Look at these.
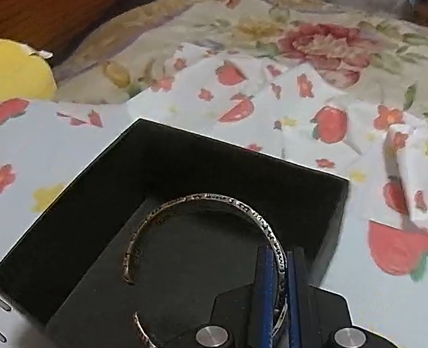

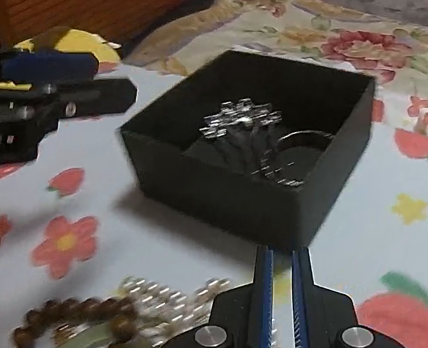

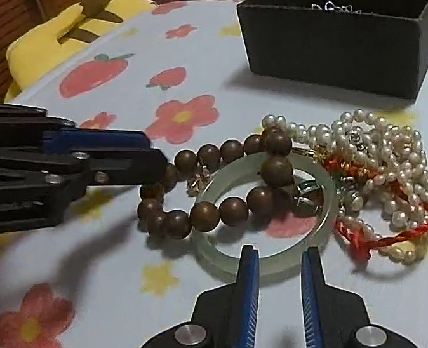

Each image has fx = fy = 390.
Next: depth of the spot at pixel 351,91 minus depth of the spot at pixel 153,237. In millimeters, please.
48 mm
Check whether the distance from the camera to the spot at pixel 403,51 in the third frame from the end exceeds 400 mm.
yes
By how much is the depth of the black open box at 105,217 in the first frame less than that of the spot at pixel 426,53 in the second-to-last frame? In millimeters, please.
759 mm
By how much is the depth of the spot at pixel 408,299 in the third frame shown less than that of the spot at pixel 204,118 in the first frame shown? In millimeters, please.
595 mm
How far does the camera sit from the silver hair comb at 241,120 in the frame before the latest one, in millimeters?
312 mm
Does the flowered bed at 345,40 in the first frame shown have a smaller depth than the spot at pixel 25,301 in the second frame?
no
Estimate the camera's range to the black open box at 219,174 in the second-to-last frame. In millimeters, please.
206 mm
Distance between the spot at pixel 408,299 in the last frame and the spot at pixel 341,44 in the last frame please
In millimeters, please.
161 mm
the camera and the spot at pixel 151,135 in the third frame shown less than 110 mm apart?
no
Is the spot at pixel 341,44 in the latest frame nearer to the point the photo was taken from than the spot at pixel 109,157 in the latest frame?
no
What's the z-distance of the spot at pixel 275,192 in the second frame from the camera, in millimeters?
188 mm
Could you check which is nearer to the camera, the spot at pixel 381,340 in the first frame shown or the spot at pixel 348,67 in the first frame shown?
the spot at pixel 381,340 in the first frame shown
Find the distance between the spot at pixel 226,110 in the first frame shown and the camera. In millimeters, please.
748 mm
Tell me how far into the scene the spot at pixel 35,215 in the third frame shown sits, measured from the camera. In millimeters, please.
129 mm
